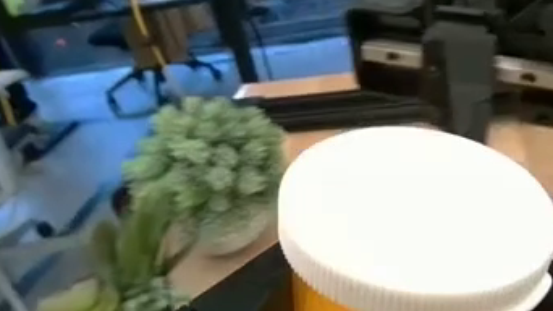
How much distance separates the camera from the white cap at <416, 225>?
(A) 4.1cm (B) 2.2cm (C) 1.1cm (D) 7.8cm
(D)
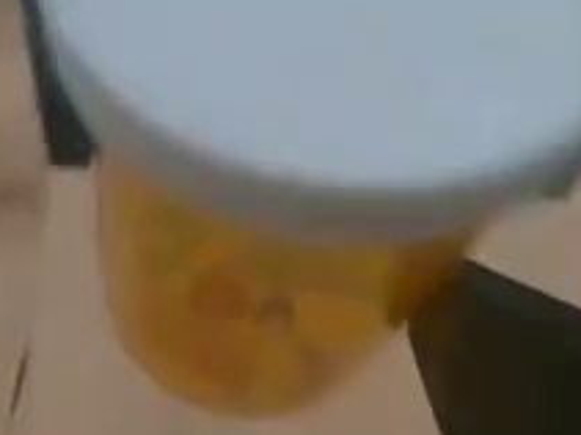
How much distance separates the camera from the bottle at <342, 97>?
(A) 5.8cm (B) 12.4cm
(A)
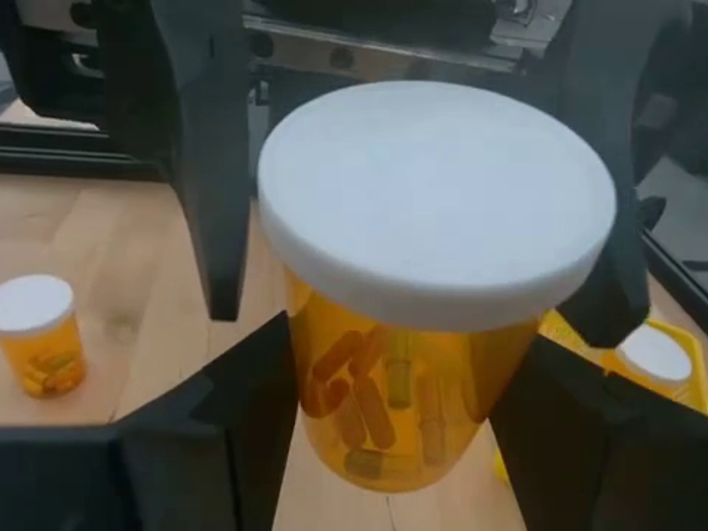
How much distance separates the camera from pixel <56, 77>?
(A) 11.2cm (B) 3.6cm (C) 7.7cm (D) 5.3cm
(A)
